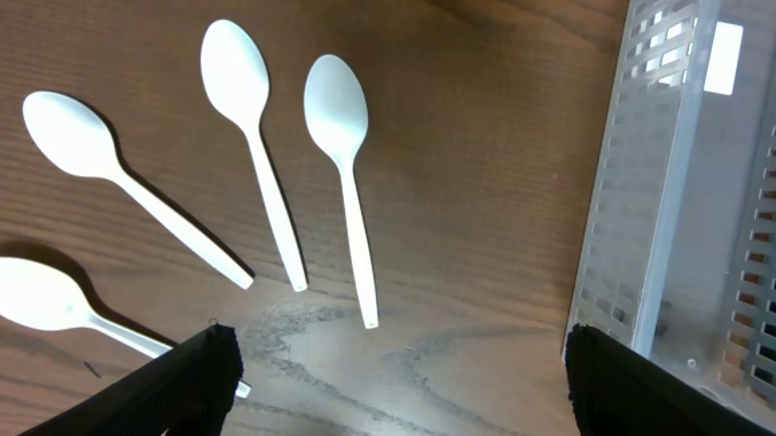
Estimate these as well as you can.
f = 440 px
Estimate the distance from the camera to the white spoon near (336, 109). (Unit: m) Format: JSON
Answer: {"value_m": 0.266}
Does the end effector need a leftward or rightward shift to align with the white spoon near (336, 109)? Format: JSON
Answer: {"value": "left"}
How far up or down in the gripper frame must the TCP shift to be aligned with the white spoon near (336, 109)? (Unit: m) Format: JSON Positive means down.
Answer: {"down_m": -0.003}
